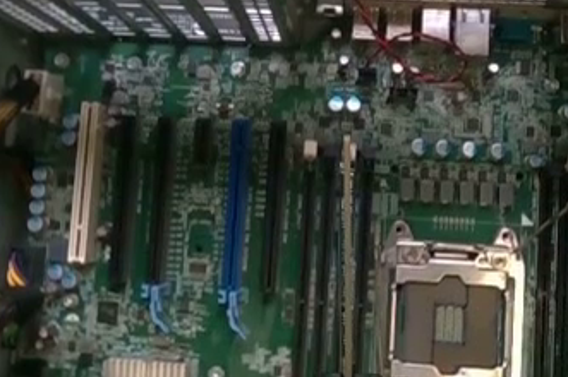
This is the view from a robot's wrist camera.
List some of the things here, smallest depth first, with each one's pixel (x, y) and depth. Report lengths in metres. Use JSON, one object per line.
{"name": "blue plastic object", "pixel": [153, 293], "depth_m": 0.349}
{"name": "blue plastic object", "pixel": [241, 134], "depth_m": 0.370}

